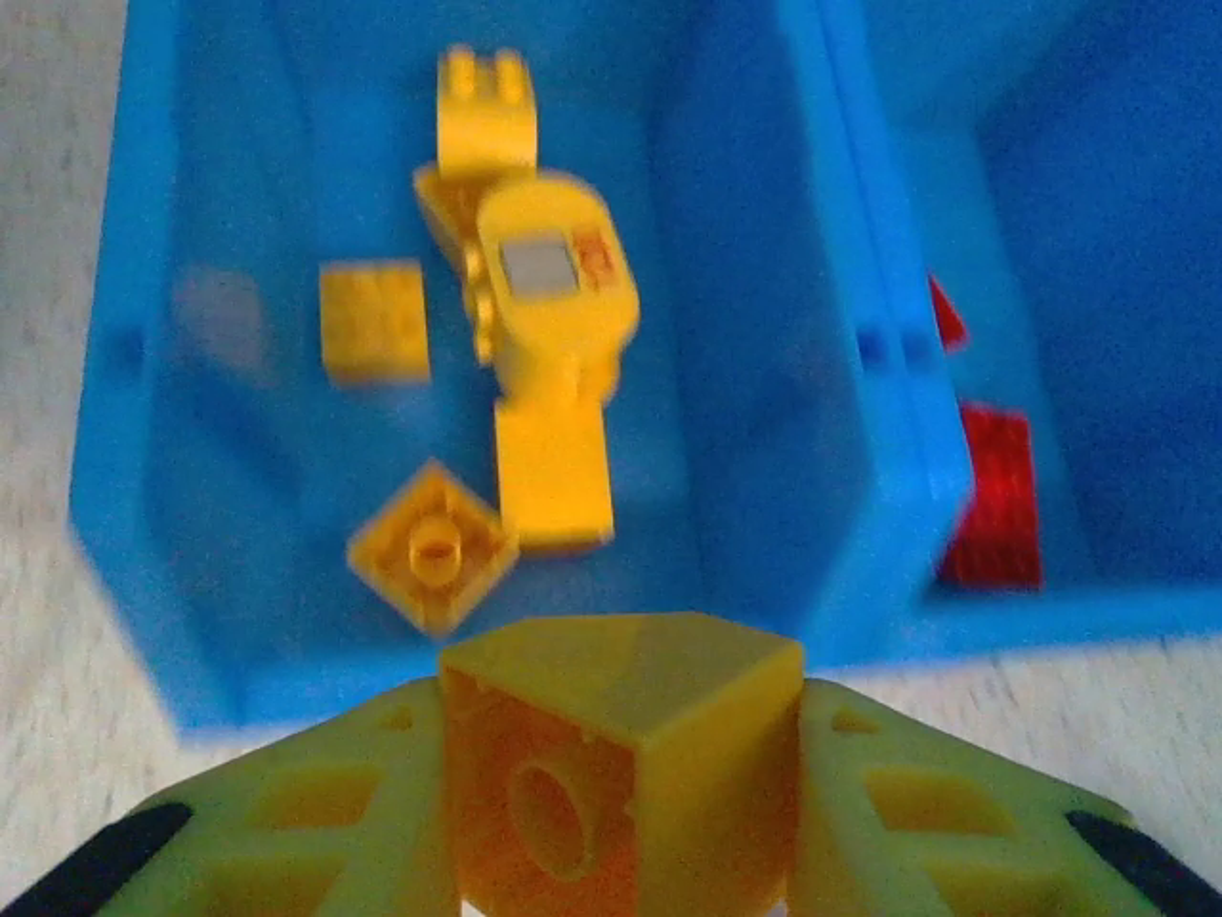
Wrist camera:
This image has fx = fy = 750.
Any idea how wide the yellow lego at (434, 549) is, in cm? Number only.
3.3
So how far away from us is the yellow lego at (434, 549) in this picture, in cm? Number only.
19.3
